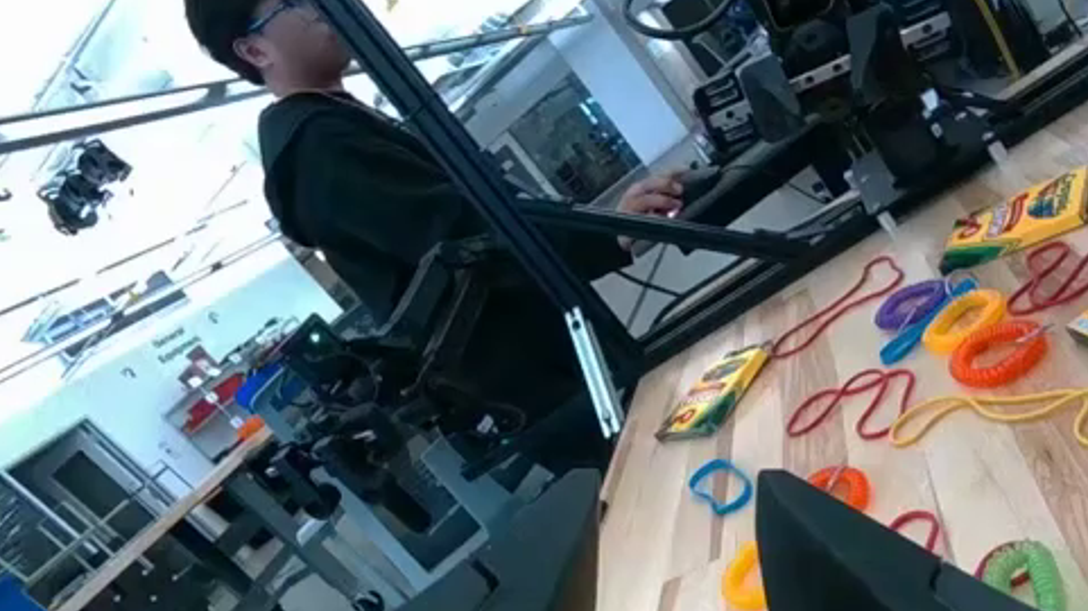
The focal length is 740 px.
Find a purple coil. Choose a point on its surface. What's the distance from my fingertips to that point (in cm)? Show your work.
Where the fingertips would meet: pixel (681, 497), depth ≈ 10.9 cm
Purple coil: pixel (912, 299), depth ≈ 53.9 cm
Ahead = object depth - fingertip depth = 53.9 - 10.9 = 43.0 cm
Right of the fingertips ≈ 21.2 cm
Down from the fingertips ≈ -7.2 cm
Total distance = sqrt(ahead^2 + right^2 + down^2) = sqrt(43.0^2 + 21.2^2 + (-7.2)^2) = 48.5 cm
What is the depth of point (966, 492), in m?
0.35
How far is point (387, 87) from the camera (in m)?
0.73
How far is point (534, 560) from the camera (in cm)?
7.5
